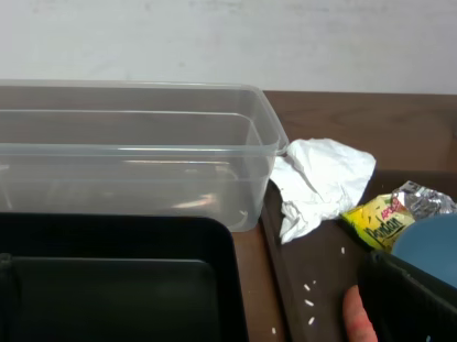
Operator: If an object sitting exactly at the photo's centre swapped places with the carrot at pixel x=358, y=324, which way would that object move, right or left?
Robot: Right
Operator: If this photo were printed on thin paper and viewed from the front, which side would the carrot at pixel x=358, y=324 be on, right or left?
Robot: Right
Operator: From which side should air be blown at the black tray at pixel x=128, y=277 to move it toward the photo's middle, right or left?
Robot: Left
